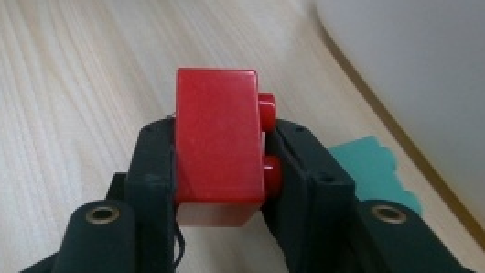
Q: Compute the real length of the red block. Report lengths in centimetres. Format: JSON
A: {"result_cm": 3.9}
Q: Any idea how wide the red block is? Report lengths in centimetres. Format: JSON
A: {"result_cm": 2.0}
